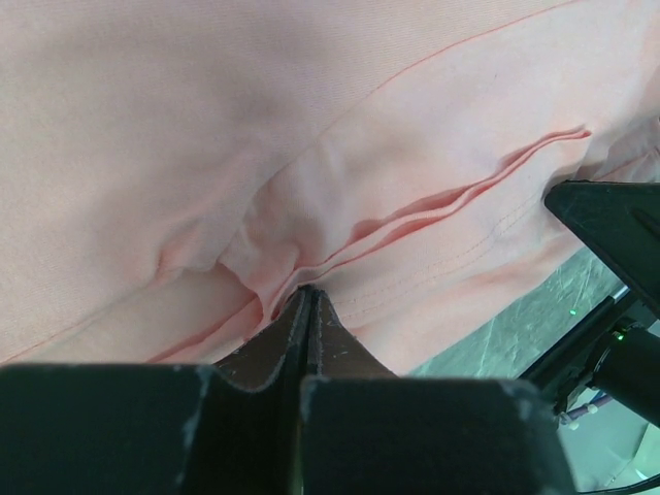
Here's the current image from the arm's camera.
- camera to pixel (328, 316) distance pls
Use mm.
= 114
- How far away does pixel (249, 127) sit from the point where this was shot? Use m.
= 0.115
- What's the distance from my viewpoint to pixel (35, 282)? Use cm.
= 10.5
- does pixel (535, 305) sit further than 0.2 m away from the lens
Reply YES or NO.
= YES
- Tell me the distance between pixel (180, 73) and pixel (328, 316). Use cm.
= 7.5
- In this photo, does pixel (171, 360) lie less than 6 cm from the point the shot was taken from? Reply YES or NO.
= NO
